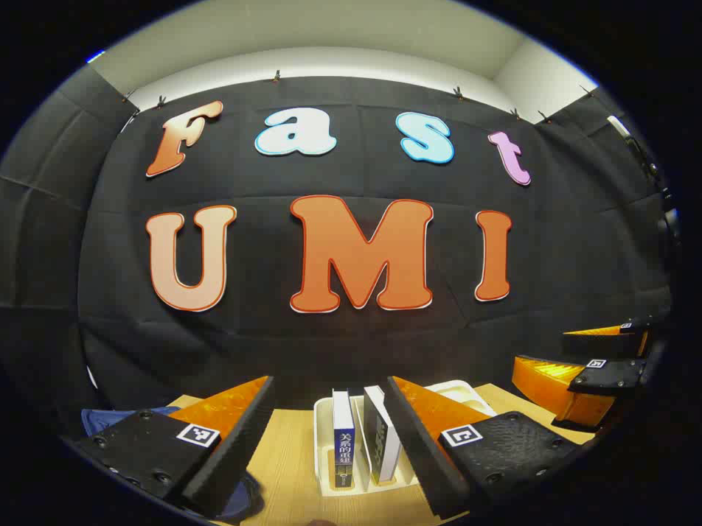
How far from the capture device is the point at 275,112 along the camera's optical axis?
1.830ft

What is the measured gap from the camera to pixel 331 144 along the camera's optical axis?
57.5cm

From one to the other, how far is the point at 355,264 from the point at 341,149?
1.184 feet

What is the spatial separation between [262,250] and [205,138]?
465 mm

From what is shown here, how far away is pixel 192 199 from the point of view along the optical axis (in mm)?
521

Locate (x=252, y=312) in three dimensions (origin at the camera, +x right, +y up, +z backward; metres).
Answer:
(-0.245, -0.142, -0.542)

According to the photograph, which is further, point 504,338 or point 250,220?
point 504,338

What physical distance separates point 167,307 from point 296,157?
60.4 centimetres

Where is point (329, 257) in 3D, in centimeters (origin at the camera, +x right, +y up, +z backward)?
(-5.0, 1.5, -55.9)

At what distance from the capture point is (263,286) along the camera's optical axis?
54.5cm

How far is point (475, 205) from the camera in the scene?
62.1 centimetres

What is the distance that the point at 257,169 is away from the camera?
0.546 m

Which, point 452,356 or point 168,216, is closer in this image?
point 168,216

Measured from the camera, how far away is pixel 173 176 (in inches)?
20.14

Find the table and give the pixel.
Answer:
(291, 471)

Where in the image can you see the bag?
(114, 420)

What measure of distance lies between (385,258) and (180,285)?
0.552 meters

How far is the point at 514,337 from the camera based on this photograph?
0.641 m
